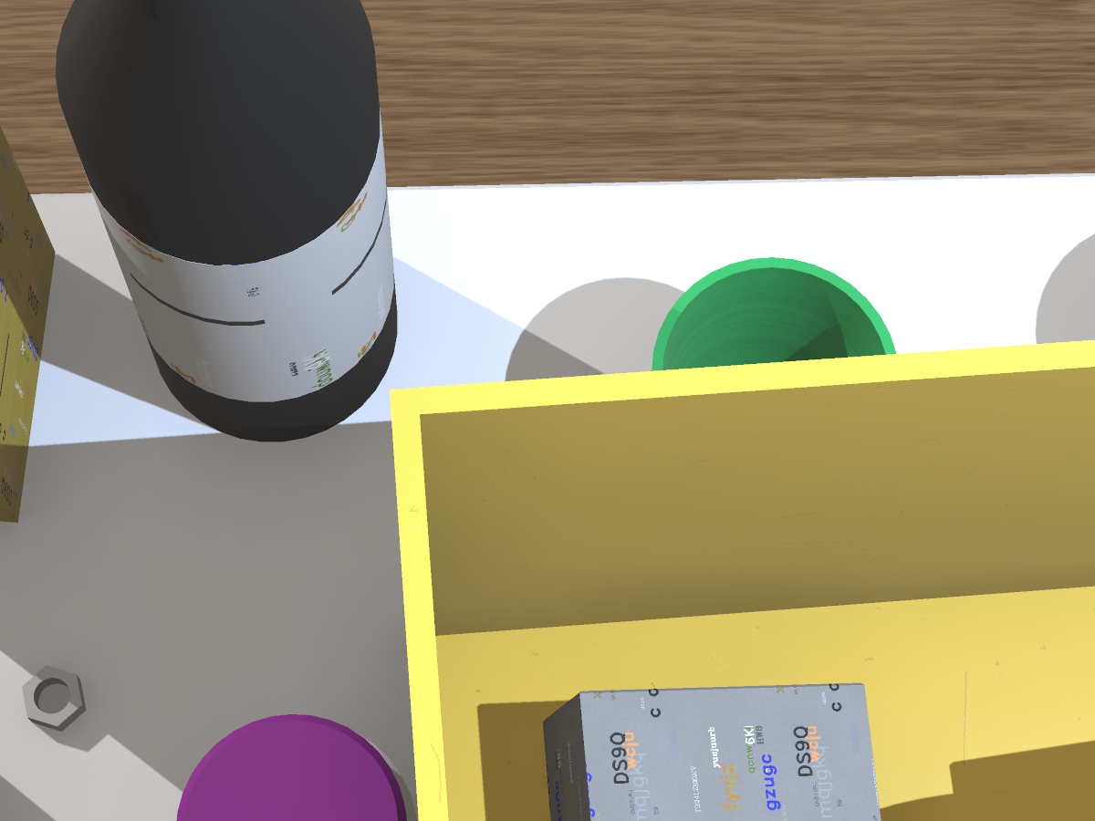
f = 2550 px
* **the nut at (42, 683) range from camera:** 74.2 centimeters.
* **farther item, the point at (659, 84) vs the point at (852, 763):** The point at (659, 84).
* **the point at (646, 765) depth estimate:** 68.9 centimeters.
* **the point at (490, 370) / the nut at (42, 683) distance:** 16.4 centimeters.
* **farther item, the point at (831, 794) vs the point at (245, 15):** The point at (831, 794).
* **3D distance between the point at (245, 15) and the point at (659, 84):** 126.3 centimeters.
* **shallower of the point at (337, 7) and the point at (490, 370):** The point at (337, 7).
